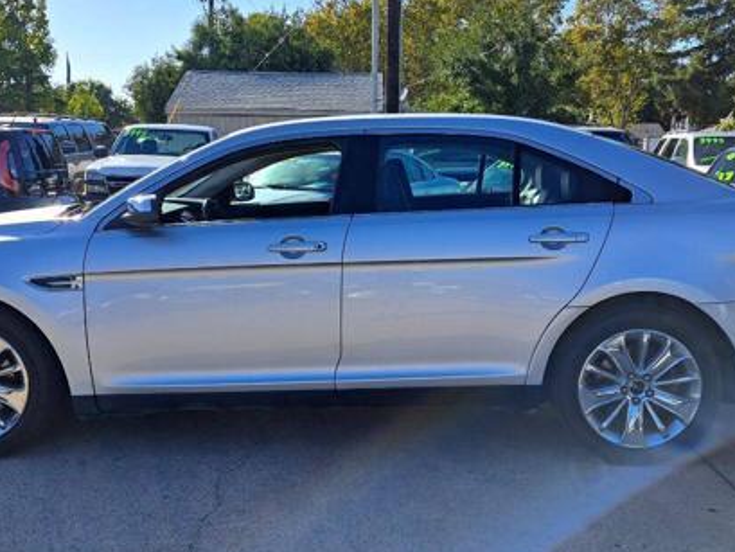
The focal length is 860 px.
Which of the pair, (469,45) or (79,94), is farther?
(79,94)

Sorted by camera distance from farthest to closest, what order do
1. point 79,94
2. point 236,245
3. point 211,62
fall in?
point 79,94 → point 211,62 → point 236,245

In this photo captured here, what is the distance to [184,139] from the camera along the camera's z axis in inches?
612

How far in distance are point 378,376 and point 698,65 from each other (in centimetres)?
4826

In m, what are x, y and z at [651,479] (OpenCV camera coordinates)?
(1.36, 0.97, 4.12)

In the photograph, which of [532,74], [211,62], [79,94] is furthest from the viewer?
[79,94]

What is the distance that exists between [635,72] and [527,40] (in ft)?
75.4

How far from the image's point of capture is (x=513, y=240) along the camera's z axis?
411 centimetres

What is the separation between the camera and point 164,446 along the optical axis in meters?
4.52

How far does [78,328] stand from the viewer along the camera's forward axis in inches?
163

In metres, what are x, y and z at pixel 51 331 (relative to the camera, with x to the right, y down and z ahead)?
(-1.52, 0.27, 4.15)

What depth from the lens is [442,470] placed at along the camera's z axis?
4.22m

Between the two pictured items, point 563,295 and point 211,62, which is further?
point 211,62

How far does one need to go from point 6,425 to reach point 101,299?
839 mm

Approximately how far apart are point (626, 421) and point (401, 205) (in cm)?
154

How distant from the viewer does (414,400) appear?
421cm

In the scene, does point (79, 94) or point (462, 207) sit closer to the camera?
point (462, 207)

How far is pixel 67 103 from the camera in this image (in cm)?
7046

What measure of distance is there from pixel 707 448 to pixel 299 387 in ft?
7.04

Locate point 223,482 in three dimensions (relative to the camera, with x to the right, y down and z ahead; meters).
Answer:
(-0.68, 0.98, 4.09)

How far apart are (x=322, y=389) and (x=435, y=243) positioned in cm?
89

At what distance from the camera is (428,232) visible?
411 cm

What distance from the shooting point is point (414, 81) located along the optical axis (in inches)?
2102
